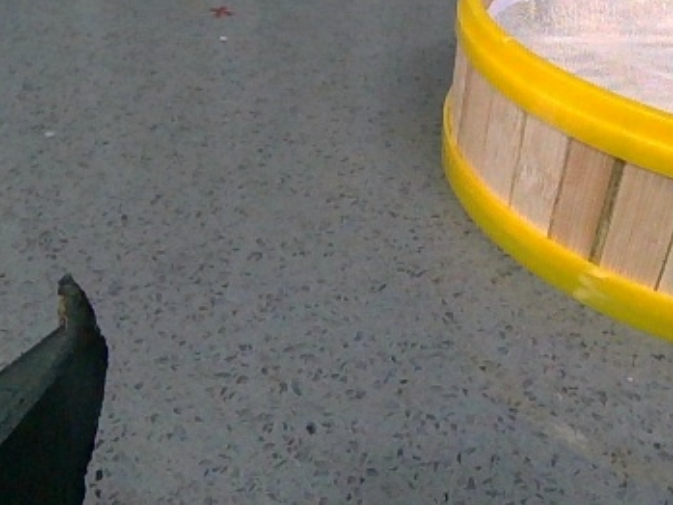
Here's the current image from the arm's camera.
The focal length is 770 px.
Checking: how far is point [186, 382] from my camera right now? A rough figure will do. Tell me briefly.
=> In this image, the depth of point [186, 382] is roughly 21 cm.
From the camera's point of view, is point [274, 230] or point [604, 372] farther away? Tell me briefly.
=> In this photo, of point [604, 372] and point [274, 230], the more distant one is point [274, 230].
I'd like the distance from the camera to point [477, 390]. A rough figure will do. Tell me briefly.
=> Looking through the camera, point [477, 390] is about 21 cm away.
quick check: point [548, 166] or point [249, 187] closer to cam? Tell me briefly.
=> Weighing point [548, 166] against point [249, 187] for camera distance, the nearer is point [548, 166].
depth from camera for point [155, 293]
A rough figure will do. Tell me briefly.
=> Seen from the camera, point [155, 293] lies at a depth of 23 cm.
